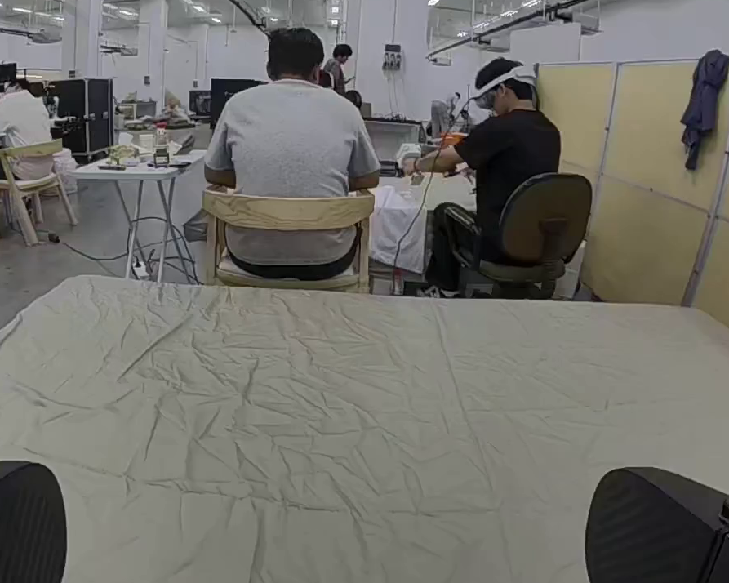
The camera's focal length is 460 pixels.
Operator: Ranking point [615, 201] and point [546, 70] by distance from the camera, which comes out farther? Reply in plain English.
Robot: Seen from the camera, of point [615, 201] and point [546, 70] the further one is point [546, 70].
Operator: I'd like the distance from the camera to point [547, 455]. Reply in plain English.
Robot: Along the camera's viewing axis, point [547, 455] is 2.3ft out.
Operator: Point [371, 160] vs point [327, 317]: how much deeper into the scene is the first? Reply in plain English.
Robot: Compared with point [327, 317], point [371, 160] is farther from the lens by 1.2ft.
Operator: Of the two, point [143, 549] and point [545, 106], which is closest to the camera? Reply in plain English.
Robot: Of point [143, 549] and point [545, 106], the shallower in depth is point [143, 549].
